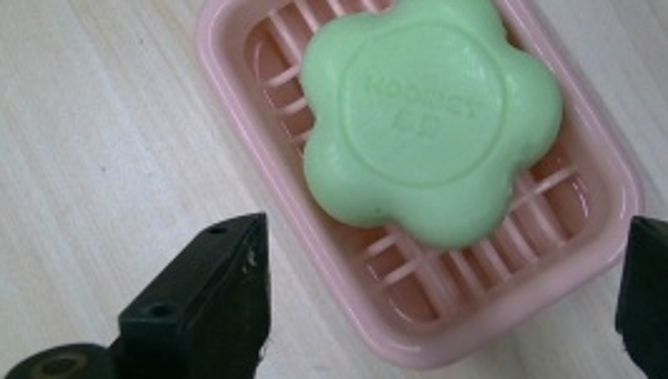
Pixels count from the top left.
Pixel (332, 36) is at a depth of 0.13 metres.
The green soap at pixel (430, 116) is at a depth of 0.12 metres.
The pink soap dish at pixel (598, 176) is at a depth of 0.14 metres.
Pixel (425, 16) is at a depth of 0.13 metres.
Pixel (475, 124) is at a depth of 0.12 metres.
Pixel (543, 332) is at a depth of 0.16 metres.
